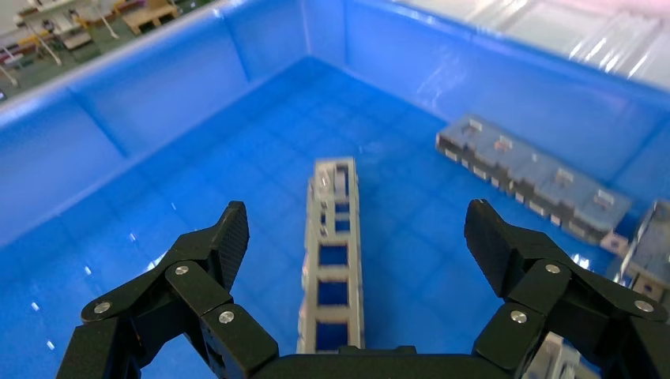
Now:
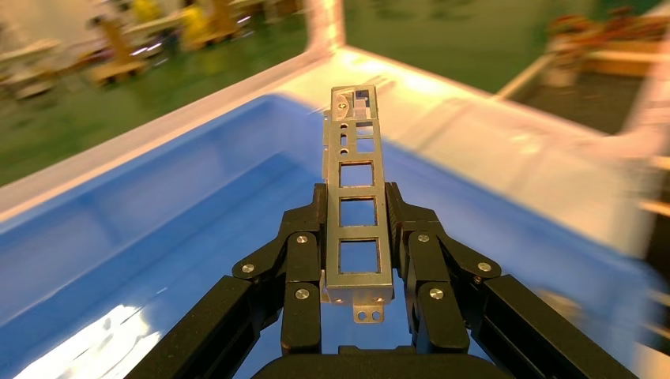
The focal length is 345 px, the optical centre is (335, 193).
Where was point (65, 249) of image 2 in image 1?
[65, 159]
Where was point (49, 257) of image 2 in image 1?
[49, 168]
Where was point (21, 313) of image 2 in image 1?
[31, 229]
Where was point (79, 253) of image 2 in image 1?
[84, 166]
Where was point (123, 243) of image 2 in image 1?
[134, 157]
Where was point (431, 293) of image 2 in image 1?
on the gripper
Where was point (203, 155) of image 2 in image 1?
[216, 51]
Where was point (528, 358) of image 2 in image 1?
on the gripper
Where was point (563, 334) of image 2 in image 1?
on the gripper
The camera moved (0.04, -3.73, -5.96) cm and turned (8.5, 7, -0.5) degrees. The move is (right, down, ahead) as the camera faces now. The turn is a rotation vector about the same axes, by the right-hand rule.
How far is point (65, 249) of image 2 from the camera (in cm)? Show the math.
Match in image 1: (65, 159)
Lens distortion: small
Without the rotation = (65, 159) rotated by (-8.5, -7, 0.5) degrees = (-9, 207)
Parallax in x = -9 − 65 = -74 px
Pixels from centre = -9 − 335 = -344 px
Depth = (focal length × move right − pixels from centre × move ahead) ÷ parallax = (345 × 0.04 − (-344) × (-5.96)) ÷ (-74) = (13.8 − 2050.24) ÷ (-74) = -2036.44 ÷ (-74) = 27.5 cm
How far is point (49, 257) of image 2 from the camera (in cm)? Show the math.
Match in image 1: (49, 168)
Lens distortion: small
Without the rotation = (49, 168) rotated by (-8.5, -7, 0.5) degrees = (-30, 216)
Parallax in x = -30 − 49 = -79 px
Pixels from centre = -30 − 335 = -365 px
Depth = (focal length × move right − pixels from centre × move ahead) ÷ parallax = (345 × 0.04 − (-365) × (-5.96)) ÷ (-79) = (13.8 − 2175.4) ÷ (-79) = -2161.6 ÷ (-79) = 27.4 cm
